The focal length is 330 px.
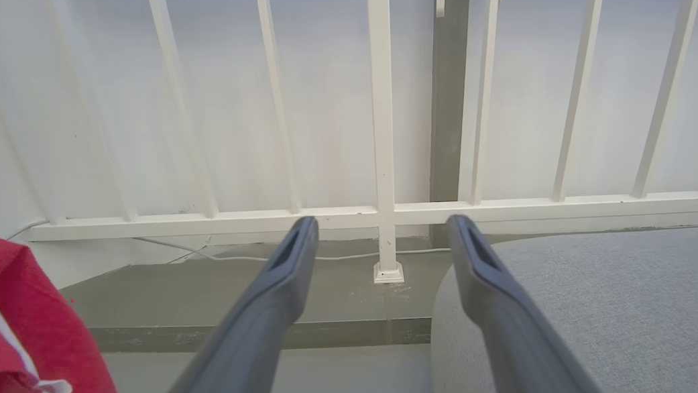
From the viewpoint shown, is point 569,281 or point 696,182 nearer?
point 569,281

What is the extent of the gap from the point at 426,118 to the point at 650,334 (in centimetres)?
72.7

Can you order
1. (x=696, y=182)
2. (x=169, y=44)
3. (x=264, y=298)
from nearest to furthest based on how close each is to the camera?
1. (x=264, y=298)
2. (x=169, y=44)
3. (x=696, y=182)

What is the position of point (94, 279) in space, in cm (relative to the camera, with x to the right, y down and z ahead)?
(-68.6, 22.4, 90.4)

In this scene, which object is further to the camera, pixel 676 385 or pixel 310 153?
pixel 310 153

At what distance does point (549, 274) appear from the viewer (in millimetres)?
354

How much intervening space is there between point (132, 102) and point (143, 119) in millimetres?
51

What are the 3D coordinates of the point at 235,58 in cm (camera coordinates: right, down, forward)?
(-29.1, -35.1, 85.4)

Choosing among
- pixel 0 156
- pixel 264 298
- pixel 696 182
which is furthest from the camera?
pixel 696 182

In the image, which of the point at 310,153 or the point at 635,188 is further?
the point at 310,153

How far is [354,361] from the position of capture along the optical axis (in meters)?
0.669

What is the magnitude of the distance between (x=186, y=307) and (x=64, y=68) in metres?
0.613

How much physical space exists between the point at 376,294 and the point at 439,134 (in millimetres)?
430

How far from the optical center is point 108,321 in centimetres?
74.2

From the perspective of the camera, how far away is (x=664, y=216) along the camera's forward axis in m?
0.706

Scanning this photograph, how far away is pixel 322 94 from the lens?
0.875 metres

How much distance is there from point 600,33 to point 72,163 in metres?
1.338

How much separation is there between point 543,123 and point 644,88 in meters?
0.274

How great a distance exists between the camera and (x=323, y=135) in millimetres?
919

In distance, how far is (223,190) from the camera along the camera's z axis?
100.2 cm

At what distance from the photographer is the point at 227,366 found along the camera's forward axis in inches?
2.46

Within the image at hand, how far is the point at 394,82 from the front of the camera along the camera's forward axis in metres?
0.869

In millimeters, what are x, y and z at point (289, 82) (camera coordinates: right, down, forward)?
(-155, -296, 864)
